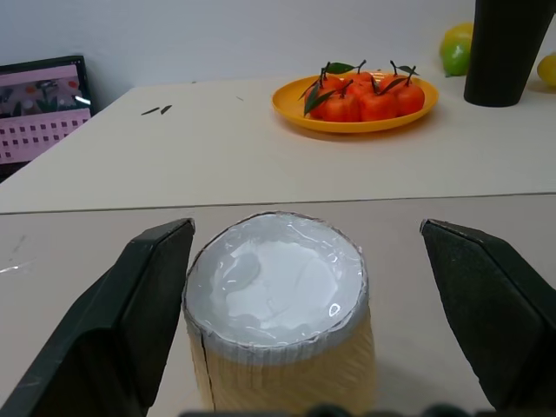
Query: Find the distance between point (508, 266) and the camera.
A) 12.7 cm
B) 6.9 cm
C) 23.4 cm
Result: B
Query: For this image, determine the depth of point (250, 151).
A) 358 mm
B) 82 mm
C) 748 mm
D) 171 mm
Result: A
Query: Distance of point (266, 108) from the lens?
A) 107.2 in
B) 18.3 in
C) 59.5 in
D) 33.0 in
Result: B
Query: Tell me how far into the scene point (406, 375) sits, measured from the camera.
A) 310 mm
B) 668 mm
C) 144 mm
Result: C
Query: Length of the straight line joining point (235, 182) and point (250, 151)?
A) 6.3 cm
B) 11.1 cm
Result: A
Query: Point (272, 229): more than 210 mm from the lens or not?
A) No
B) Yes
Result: A
